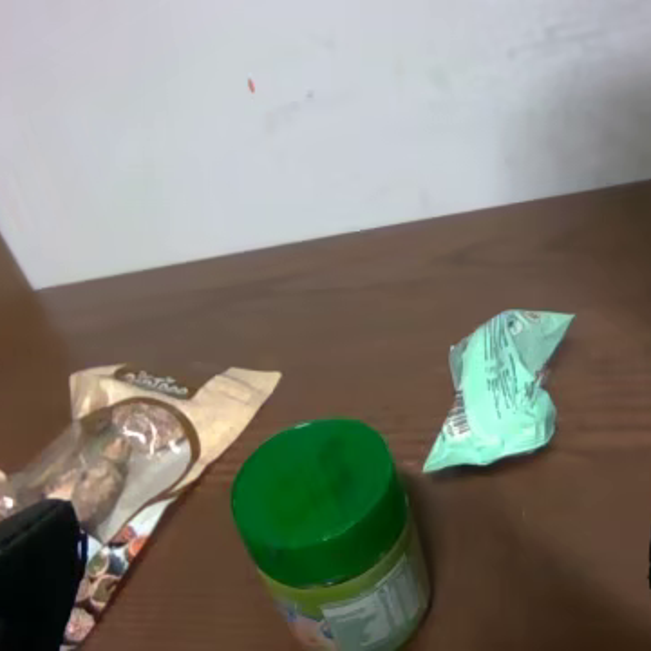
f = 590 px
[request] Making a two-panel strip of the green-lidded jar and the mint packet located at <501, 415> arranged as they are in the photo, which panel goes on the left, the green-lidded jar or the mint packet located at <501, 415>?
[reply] the green-lidded jar
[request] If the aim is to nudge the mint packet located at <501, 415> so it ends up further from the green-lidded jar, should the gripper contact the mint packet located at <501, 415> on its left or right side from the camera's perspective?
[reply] left
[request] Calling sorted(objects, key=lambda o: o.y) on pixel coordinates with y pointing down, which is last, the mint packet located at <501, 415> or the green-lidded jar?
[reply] the green-lidded jar
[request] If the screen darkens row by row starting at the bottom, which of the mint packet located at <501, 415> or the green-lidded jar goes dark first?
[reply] the green-lidded jar
